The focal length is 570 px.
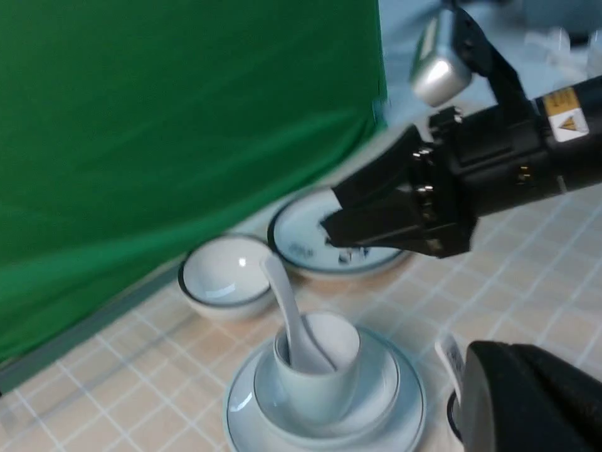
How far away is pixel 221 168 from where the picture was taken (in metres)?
0.753

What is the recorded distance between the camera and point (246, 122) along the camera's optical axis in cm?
76.0

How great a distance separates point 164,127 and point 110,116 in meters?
0.070

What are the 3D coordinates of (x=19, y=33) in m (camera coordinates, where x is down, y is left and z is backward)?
(-0.181, 0.265, -0.535)

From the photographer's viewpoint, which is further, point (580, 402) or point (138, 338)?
point (138, 338)

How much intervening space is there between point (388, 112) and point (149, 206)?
0.481 m

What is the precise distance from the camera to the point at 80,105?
59.9 cm

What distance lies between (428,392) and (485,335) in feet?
0.311

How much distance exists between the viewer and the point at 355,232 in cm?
38.1

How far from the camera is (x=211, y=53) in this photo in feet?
2.257

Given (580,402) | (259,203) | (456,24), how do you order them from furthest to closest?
1. (259,203)
2. (456,24)
3. (580,402)

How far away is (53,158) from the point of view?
597 millimetres

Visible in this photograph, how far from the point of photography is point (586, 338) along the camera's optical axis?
0.561 metres

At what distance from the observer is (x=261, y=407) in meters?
0.469

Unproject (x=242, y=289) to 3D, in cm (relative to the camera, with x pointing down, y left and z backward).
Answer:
(7.2, 6.6, -63.6)

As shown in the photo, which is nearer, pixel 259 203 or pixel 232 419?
pixel 232 419

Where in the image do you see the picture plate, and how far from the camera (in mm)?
[299,236], 739 mm

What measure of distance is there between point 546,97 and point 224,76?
1.543ft
